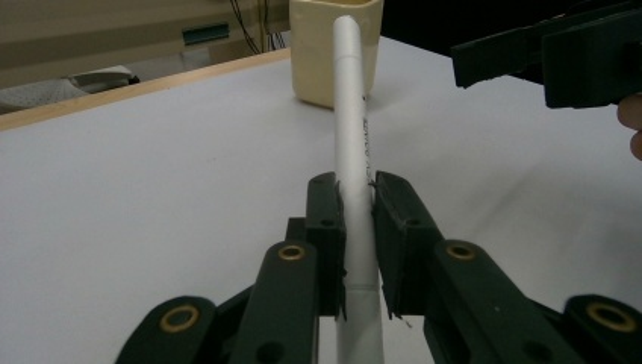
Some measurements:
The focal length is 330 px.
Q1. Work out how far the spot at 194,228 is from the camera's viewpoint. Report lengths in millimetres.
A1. Estimated at 233 mm.

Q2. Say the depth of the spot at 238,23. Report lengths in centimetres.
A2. 148 cm or so.

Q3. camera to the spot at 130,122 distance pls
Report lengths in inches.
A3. It's about 14 in away.

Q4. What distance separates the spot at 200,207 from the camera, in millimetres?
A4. It's 249 mm away.

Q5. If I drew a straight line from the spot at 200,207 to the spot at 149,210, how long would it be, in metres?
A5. Approximately 0.04 m.

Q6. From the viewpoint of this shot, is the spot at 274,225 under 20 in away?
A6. yep

